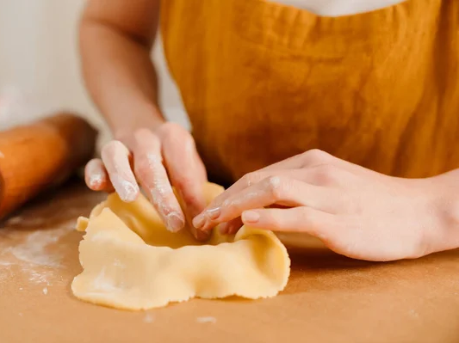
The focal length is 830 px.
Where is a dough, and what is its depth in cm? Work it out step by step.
Position in the image: (171, 260)
Opposite edges: (80, 253), (288, 268)
Size in the image = √((288 − 80)² + (268 − 253)²) = 209 px
Actual size ≈ 14.5 cm
Depth = focal length × actual size ÷ size in the image = 830 × 14.5 ÷ 209 = 57.6 cm
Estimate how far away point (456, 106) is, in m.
0.679
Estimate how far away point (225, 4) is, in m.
0.715
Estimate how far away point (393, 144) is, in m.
0.716
